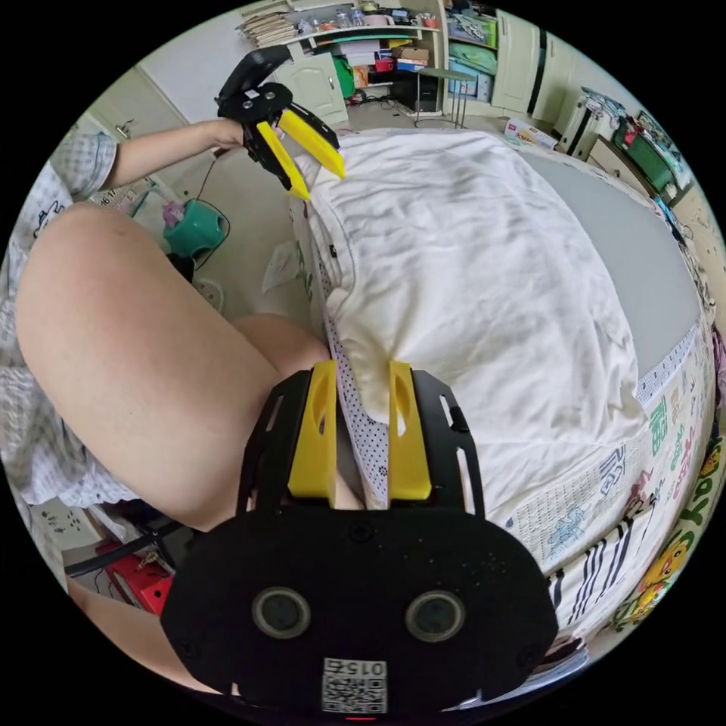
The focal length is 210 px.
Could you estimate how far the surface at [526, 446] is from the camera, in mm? 207 mm, roughly.
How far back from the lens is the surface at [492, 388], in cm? Approximately 22.0 cm.
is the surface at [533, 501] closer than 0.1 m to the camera No
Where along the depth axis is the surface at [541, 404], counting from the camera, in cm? 20.8 cm, roughly.
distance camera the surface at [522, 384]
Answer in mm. The camera is 215 mm from the surface at [522, 384].
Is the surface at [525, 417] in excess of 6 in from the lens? Yes
